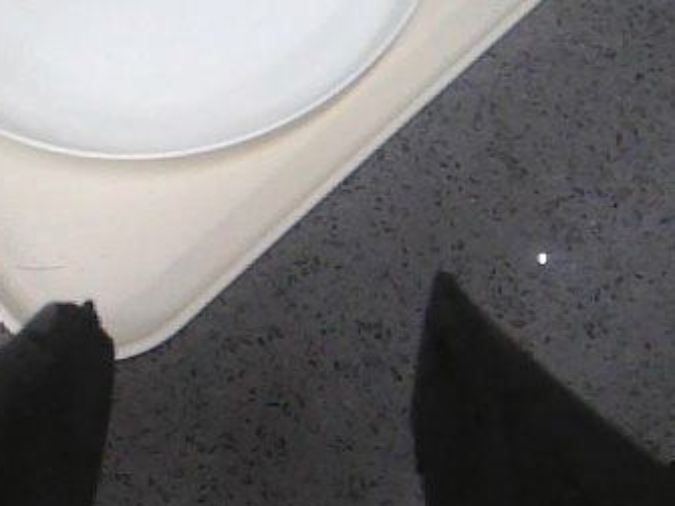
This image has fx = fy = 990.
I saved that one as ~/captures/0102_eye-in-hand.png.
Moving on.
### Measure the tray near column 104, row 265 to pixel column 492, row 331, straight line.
0.189 m

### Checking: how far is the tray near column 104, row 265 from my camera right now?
0.280 m

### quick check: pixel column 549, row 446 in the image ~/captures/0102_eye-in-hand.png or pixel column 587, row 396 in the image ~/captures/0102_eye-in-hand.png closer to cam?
pixel column 549, row 446 in the image ~/captures/0102_eye-in-hand.png

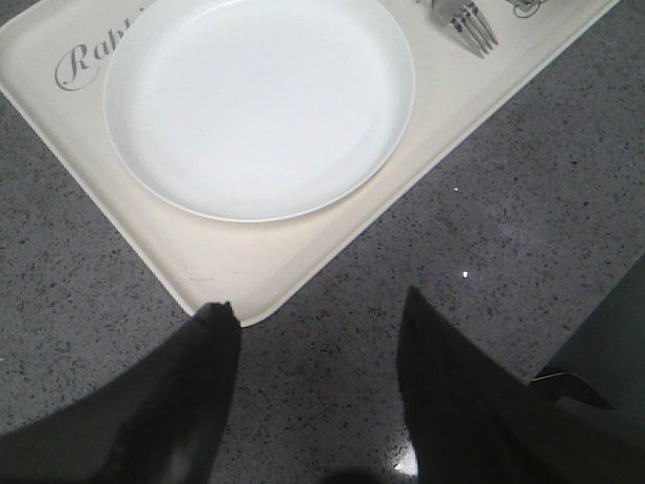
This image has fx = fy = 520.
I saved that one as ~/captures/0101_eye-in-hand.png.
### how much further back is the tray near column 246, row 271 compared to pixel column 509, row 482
0.212 m

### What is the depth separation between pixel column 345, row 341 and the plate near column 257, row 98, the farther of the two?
0.051 m

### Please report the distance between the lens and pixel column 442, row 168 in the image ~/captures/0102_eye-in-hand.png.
0.293 m

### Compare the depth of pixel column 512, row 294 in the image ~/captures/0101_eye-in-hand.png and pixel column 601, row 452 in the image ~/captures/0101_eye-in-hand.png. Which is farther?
pixel column 512, row 294 in the image ~/captures/0101_eye-in-hand.png

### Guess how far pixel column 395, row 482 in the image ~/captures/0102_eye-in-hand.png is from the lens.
0.266 m

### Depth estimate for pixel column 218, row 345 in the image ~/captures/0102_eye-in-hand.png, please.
0.275 m

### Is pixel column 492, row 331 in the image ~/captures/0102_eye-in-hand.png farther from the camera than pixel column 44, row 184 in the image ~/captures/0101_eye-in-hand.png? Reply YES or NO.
NO

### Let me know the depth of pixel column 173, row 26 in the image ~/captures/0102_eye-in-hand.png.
0.301 m

